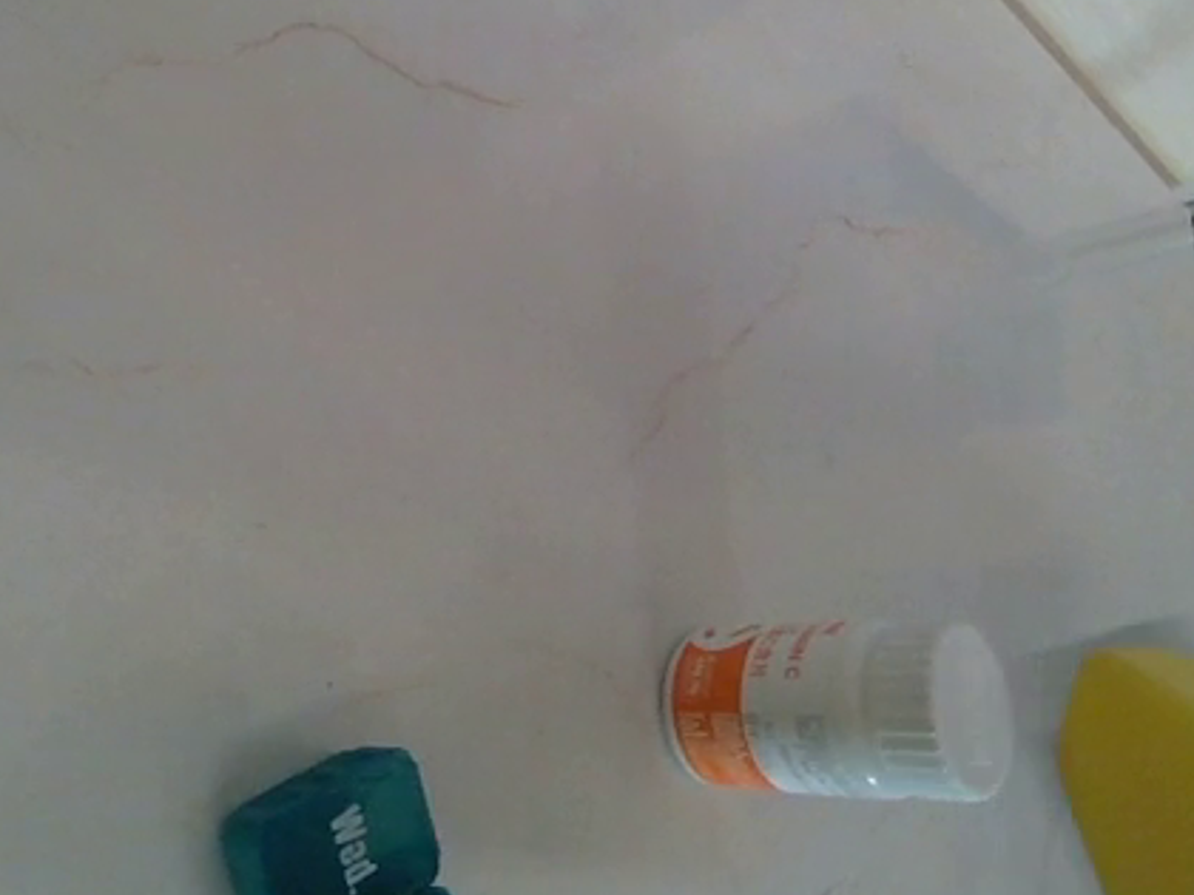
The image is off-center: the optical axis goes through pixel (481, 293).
Taking the camera as the origin, where is the small white bottle? Express it as x, y, z in inches along x right, y up, z forward. (3.4, -4.0, 10.7)
